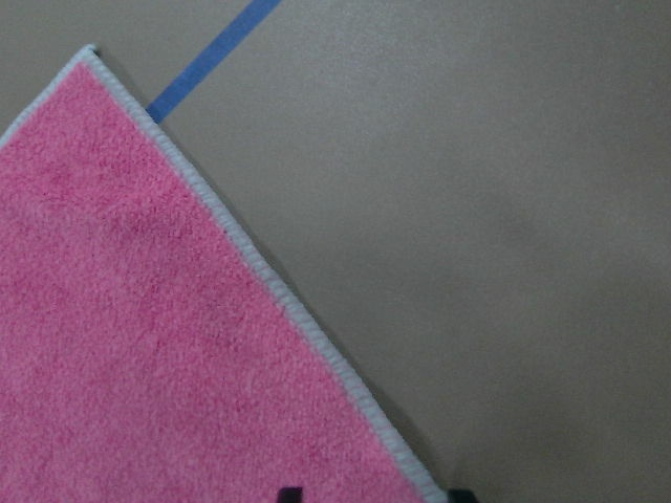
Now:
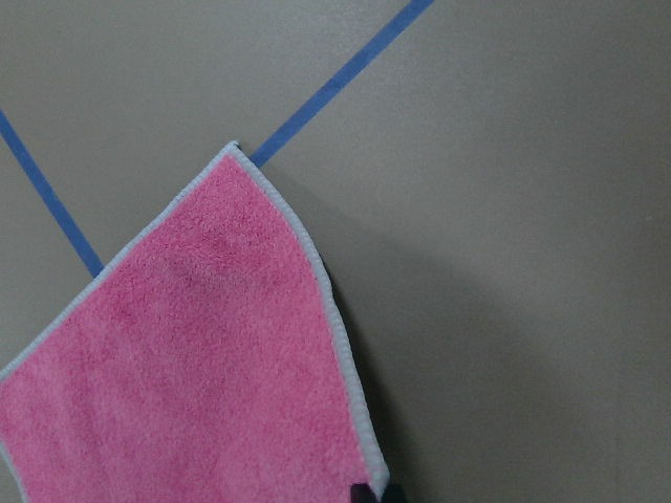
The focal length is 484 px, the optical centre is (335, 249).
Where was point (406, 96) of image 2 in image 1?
out of view
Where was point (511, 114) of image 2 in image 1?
out of view
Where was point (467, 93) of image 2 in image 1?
out of view
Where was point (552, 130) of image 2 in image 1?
out of view
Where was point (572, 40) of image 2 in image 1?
out of view
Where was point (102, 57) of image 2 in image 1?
out of view
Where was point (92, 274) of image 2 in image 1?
out of view
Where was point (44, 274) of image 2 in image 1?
out of view
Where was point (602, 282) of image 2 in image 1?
out of view
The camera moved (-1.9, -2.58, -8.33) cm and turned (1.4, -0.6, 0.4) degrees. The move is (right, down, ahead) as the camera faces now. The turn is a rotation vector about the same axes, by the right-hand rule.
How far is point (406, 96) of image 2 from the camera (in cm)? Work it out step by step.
In image 1: out of view, so can't triangulate
Depth by eye ≈ 27.1 cm
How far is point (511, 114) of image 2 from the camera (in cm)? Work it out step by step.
In image 1: out of view, so can't triangulate
Depth by eye ≈ 25.3 cm
